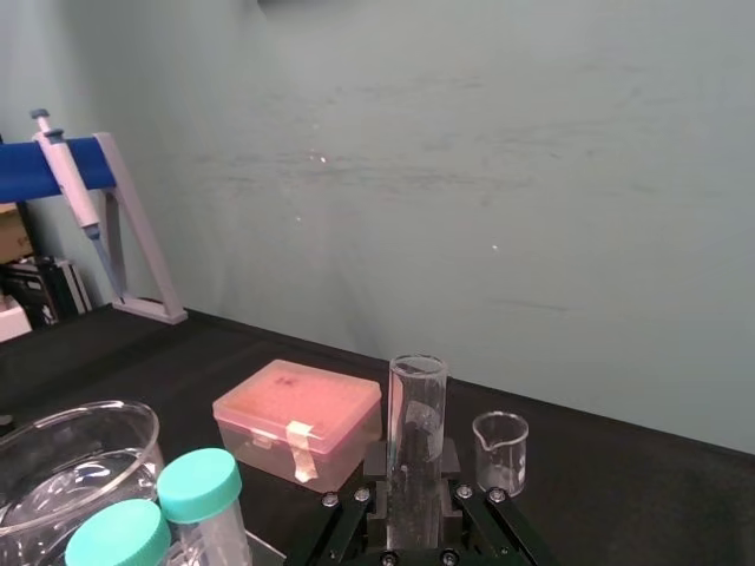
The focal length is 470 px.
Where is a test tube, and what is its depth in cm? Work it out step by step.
Position in the image: (201, 484)
Opposite edges: (165, 515), (239, 505)
Size in pixels = sqrt((239 - 165)^2 + (515 - 505)^2) = 75 px
Physical size ≈ 3.1 cm
Distance from the camera = focal length * physical size / size in pixels = 470 * 3.1 / 75 = 19.4 cm
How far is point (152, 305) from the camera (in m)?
0.736
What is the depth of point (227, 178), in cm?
100.4
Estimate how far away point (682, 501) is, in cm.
31.9
